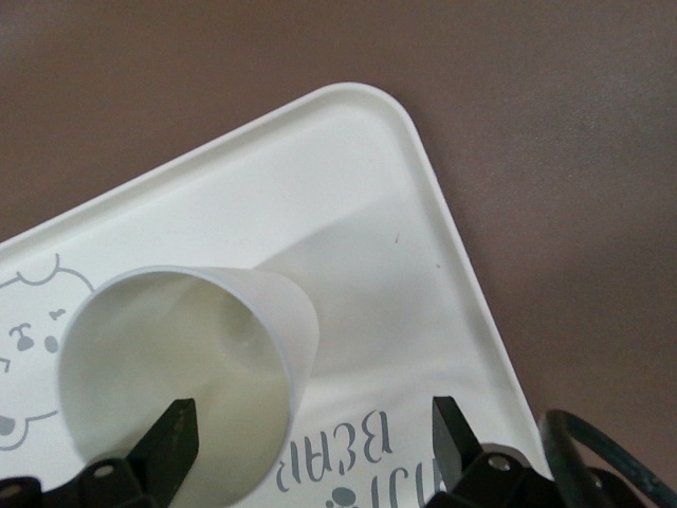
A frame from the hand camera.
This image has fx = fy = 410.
distance gripper fingertips→the cup?
1: 12 cm
2: 6 cm
3: 24 cm
4: 3 cm
2
Can you tell me the distance from the gripper's fingers to the tray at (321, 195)?
1: 19 cm
2: 38 cm
3: 9 cm
4: 77 cm
3
